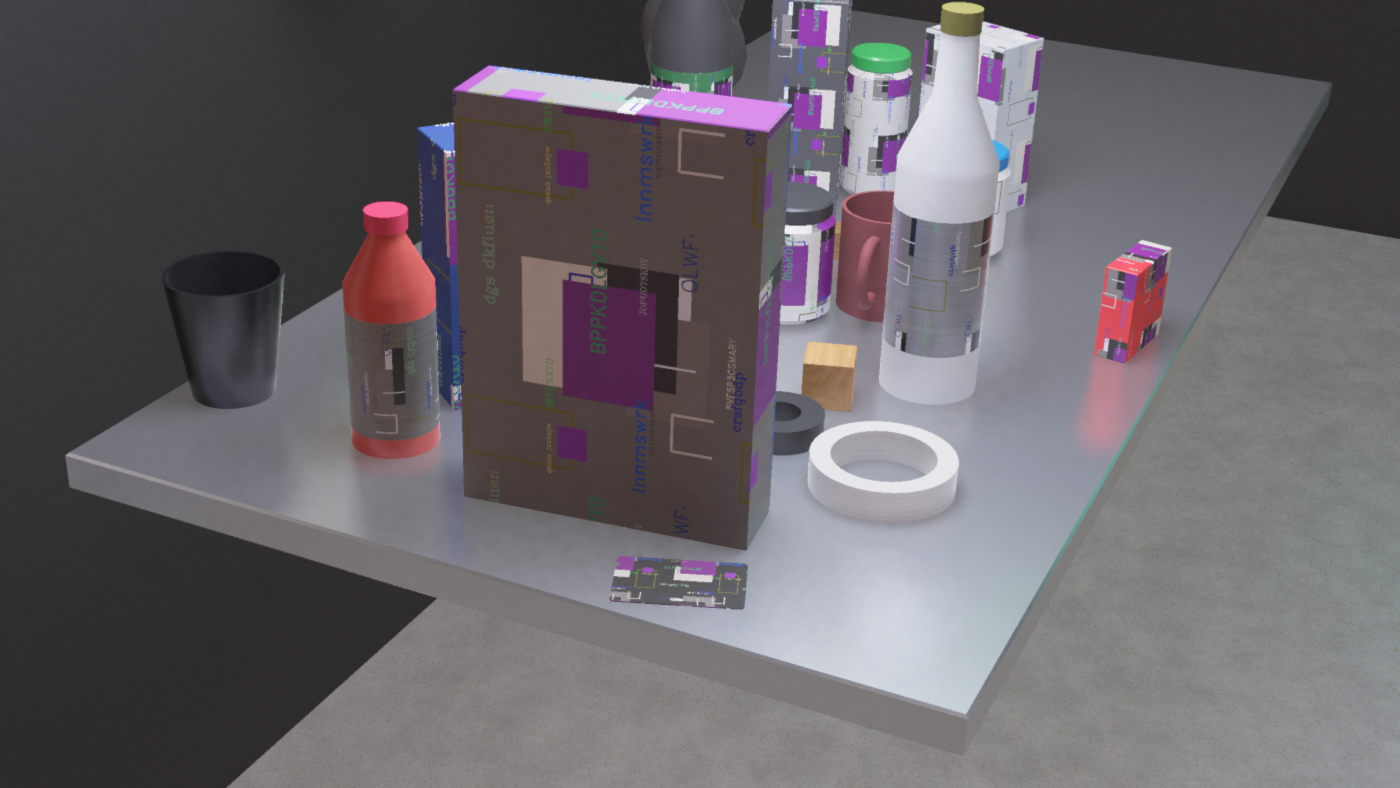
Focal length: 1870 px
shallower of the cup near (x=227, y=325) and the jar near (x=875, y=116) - The cup
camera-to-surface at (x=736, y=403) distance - 1.20 m
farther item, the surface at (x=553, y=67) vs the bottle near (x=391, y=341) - The surface at (x=553, y=67)
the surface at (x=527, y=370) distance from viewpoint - 1.24 m
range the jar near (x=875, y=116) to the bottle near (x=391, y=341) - 0.67 m
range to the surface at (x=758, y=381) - 1.20 m
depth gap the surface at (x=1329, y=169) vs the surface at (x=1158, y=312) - 2.26 m
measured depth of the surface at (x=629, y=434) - 1.23 m
